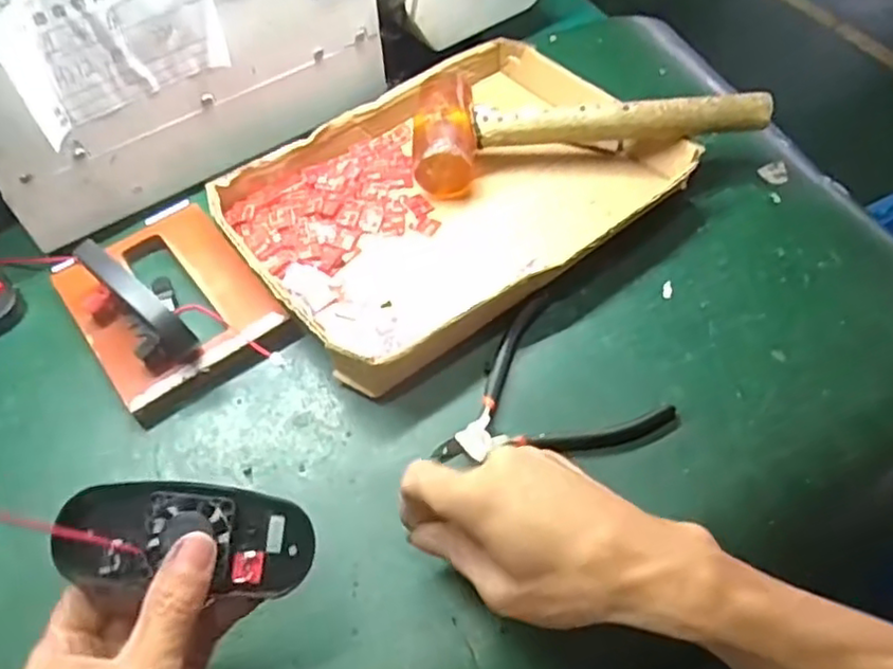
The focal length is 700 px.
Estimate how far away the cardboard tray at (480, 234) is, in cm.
55.3
